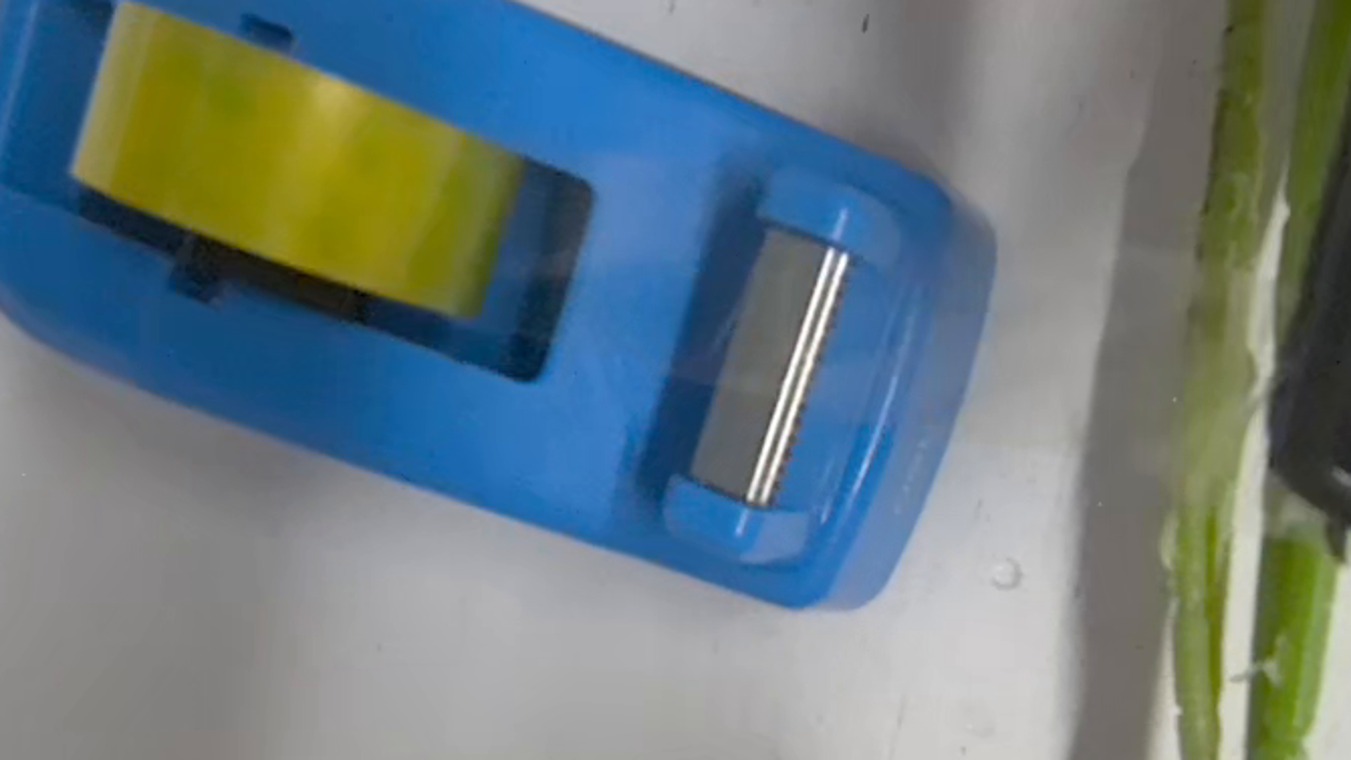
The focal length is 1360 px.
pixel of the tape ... (301,164)
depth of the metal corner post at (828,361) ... Can't see any metal corner post
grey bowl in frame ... NO
